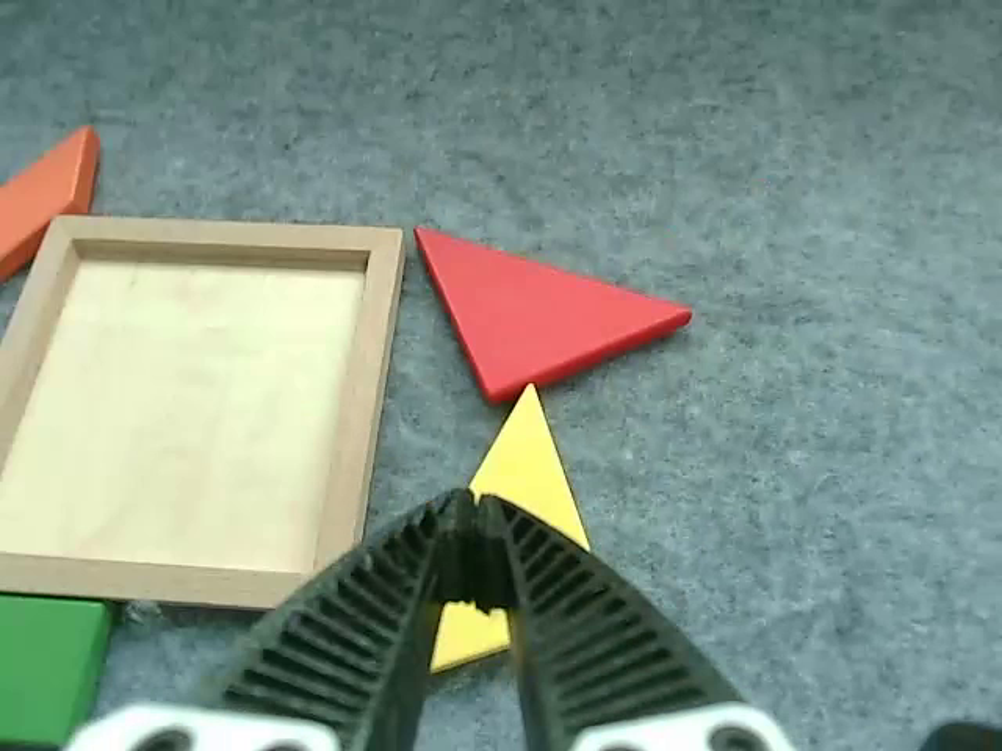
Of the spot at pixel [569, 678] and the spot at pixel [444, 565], the spot at pixel [444, 565] is lower.
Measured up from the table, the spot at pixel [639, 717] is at 11.2 cm.
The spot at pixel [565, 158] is 0.0 cm above the table.
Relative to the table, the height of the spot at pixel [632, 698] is 10.9 cm.
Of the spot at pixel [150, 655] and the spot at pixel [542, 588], the spot at pixel [542, 588] is higher.
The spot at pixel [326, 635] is 10.4 cm above the table.
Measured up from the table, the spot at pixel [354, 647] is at 10.5 cm.
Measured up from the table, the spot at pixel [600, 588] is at 9.6 cm.
